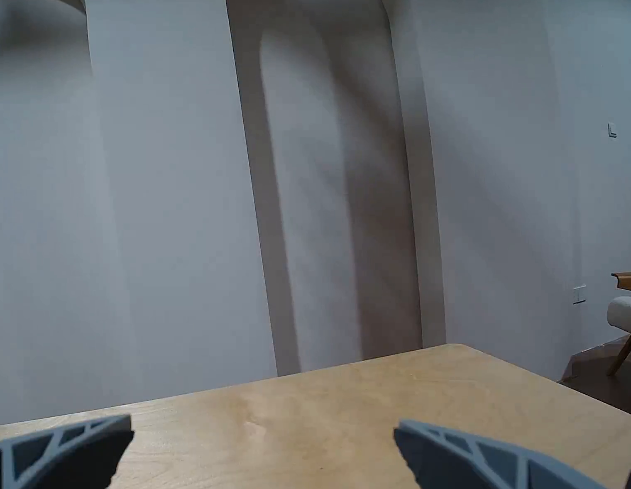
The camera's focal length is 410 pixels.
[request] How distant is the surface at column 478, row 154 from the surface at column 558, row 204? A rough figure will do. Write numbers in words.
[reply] two feet
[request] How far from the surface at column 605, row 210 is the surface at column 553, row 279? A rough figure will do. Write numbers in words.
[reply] four feet
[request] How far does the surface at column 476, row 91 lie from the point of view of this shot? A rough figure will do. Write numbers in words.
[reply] seven feet
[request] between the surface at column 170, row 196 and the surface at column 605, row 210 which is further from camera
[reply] the surface at column 605, row 210
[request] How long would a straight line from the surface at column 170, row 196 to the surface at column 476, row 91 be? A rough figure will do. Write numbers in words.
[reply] five feet
